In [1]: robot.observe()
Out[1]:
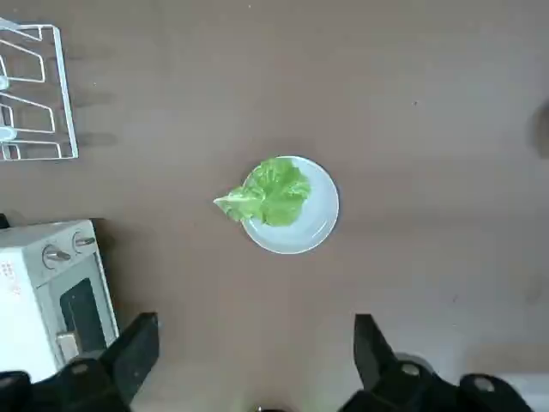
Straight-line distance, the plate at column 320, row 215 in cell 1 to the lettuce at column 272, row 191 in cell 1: 101 mm.
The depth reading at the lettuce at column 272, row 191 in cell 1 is 617 mm.
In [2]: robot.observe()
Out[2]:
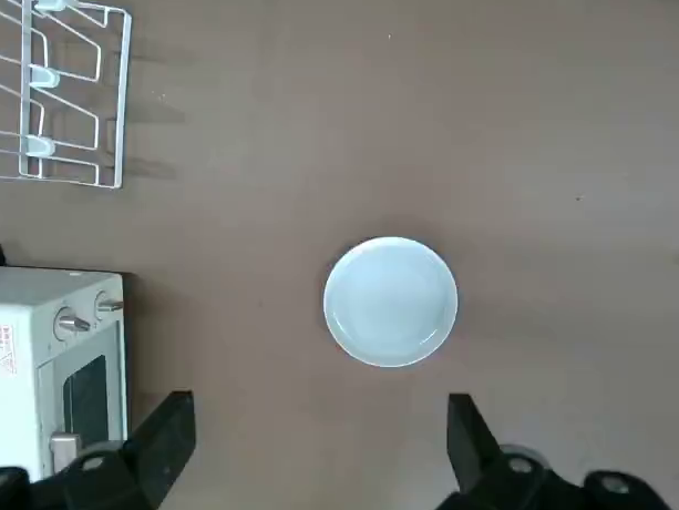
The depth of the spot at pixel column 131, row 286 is 615 mm.
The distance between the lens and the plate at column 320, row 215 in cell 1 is 628 mm.
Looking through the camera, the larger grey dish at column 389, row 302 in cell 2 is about 601 mm away.
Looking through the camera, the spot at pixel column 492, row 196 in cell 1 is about 628 mm away.
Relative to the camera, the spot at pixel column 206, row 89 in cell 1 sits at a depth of 596 mm.
